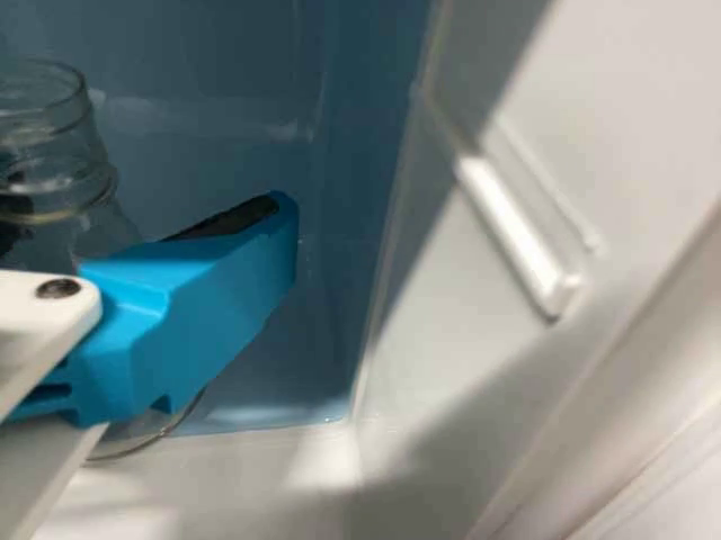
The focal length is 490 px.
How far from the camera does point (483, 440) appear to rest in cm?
9.4

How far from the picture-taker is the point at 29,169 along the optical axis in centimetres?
13.0

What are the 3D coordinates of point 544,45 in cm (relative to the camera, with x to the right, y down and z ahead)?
(2.7, -3.2, 7.1)

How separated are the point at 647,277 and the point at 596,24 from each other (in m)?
0.03

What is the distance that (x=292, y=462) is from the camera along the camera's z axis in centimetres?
20.7

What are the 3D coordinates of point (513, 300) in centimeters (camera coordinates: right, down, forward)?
(2.6, 0.5, 8.1)

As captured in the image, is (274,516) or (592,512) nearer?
(592,512)

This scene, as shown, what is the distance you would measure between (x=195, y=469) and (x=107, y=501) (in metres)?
0.03

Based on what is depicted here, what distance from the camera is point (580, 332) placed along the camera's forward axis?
64 millimetres

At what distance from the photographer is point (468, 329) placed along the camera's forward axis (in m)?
0.10

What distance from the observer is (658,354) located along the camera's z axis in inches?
2.46

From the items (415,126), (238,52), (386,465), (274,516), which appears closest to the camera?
(415,126)

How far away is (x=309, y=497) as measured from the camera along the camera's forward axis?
0.648ft

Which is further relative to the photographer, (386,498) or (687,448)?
(386,498)

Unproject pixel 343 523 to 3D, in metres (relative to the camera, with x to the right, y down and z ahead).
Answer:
(-0.005, 0.098, 0.192)

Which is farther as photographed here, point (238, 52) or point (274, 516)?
point (238, 52)

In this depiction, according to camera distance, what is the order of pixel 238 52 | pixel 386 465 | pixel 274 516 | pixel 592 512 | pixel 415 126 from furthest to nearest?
pixel 238 52 → pixel 274 516 → pixel 386 465 → pixel 415 126 → pixel 592 512

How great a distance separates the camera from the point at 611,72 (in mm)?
59

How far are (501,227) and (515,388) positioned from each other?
0.088 feet

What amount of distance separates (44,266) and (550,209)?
138mm

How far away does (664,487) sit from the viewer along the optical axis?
0.233ft

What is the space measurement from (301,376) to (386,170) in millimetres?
126

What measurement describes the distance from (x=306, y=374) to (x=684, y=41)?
0.21 metres
